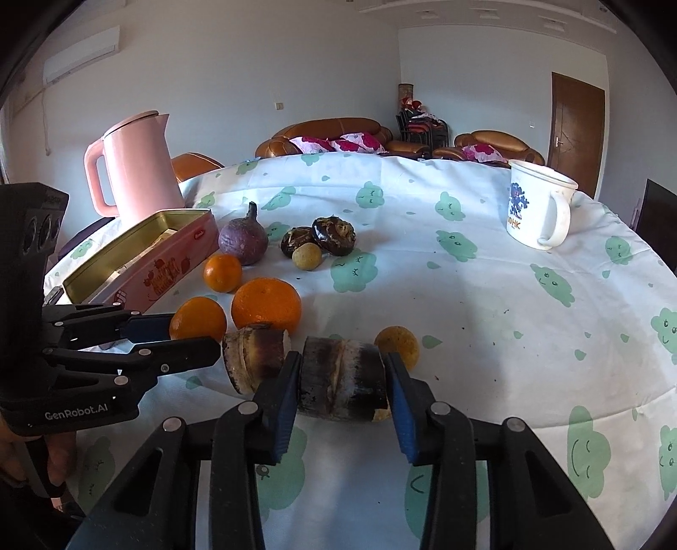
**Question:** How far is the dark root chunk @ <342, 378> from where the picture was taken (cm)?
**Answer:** That's 9.7 centimeters.

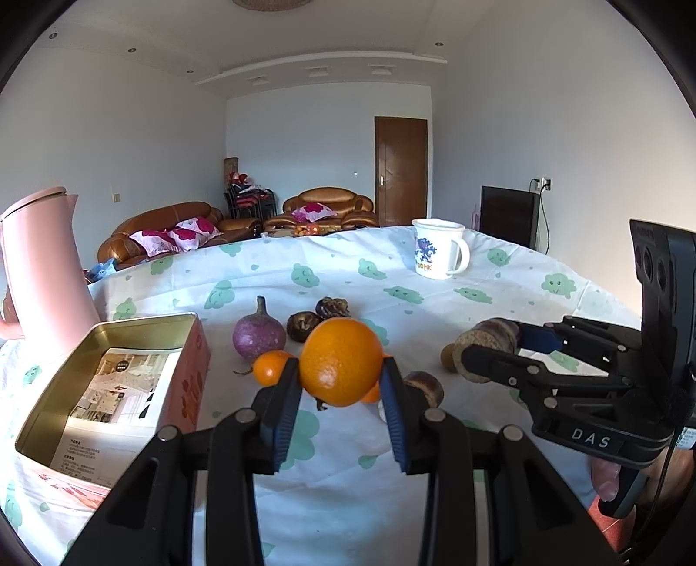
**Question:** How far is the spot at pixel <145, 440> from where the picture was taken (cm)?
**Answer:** That's 14.2 centimeters.

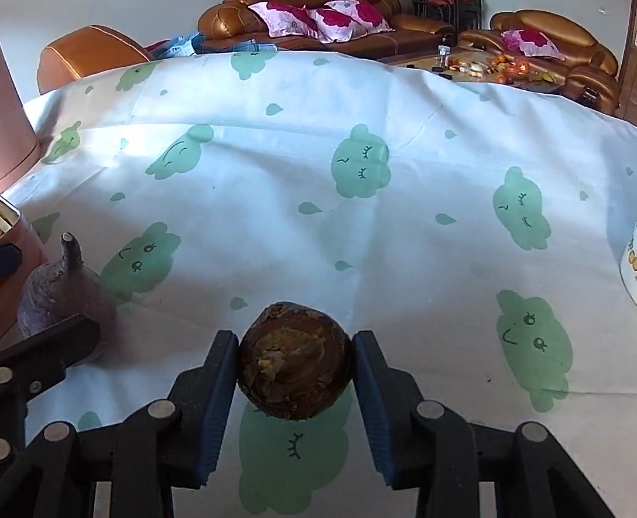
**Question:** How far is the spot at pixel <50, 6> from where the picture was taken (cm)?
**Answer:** That's 132.7 centimeters.

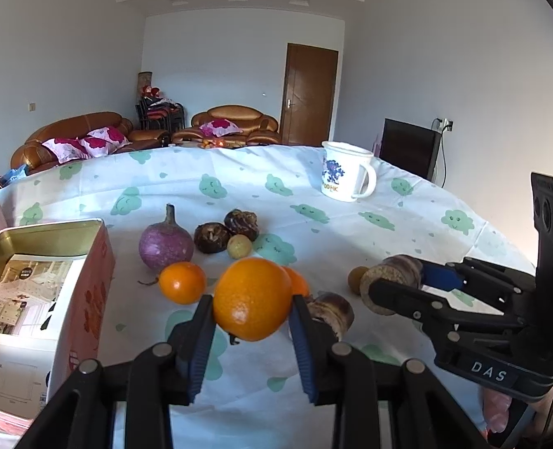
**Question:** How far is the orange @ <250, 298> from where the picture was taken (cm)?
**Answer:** That's 9.9 centimeters.

